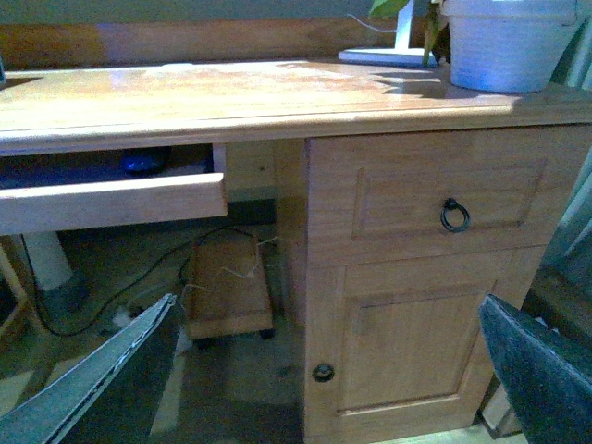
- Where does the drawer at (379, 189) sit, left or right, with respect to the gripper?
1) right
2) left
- 1) right
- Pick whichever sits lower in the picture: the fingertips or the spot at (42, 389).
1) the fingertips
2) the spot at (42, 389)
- 2) the spot at (42, 389)
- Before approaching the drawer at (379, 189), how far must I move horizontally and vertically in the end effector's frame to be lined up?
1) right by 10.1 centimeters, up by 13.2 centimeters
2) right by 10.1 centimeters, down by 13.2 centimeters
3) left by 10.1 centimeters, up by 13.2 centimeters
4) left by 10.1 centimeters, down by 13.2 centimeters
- 2) right by 10.1 centimeters, down by 13.2 centimeters
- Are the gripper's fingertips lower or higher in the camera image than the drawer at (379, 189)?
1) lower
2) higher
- 1) lower
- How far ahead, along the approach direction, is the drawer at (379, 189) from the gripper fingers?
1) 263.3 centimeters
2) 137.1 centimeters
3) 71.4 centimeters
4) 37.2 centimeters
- 4) 37.2 centimeters
